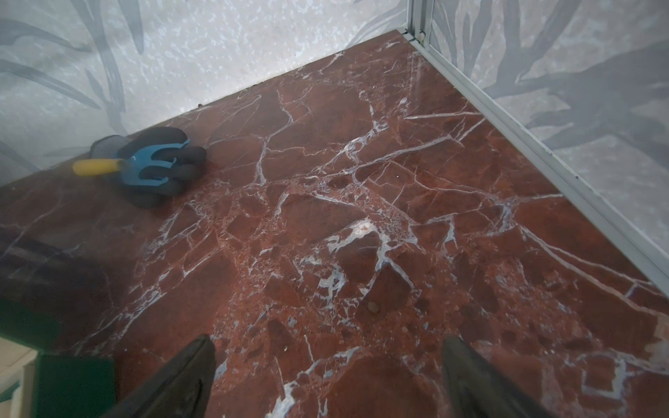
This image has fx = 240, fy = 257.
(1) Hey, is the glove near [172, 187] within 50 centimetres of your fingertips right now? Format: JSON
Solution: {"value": true}
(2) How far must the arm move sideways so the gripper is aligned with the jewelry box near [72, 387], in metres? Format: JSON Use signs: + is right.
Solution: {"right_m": -0.206}
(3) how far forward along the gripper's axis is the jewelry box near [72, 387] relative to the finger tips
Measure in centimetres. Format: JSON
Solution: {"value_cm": 4.6}
